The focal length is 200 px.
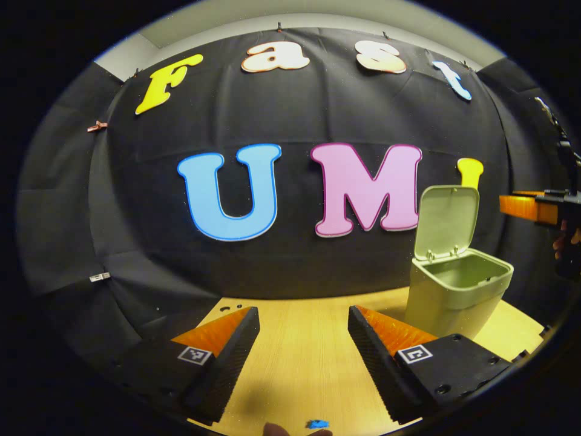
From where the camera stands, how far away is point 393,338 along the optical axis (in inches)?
3.05

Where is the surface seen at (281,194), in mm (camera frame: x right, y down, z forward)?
(-27, -78, 550)

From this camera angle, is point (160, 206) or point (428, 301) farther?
point (160, 206)

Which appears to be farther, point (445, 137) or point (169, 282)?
point (169, 282)

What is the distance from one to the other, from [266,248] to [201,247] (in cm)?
22.7

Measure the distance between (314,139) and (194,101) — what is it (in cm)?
44.2

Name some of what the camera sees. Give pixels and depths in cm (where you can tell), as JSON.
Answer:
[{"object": "wooden table", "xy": [304, 363], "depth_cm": 35.8}, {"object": "pale green bin", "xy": [458, 293]}]

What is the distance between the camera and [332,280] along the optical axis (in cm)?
62.0

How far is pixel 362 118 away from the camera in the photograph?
0.490 metres

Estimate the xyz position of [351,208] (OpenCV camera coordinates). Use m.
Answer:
(0.182, -0.032, 0.553)

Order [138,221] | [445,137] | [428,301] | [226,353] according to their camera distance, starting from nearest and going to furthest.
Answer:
[226,353], [428,301], [445,137], [138,221]

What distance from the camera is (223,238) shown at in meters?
0.579

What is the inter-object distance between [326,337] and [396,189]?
0.544 metres

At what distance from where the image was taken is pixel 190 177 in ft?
1.763

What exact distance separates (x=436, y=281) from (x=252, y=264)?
0.528 m

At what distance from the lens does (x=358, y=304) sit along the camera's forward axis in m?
0.608

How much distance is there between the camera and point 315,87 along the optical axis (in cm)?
47.1

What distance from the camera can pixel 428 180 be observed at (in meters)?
0.498
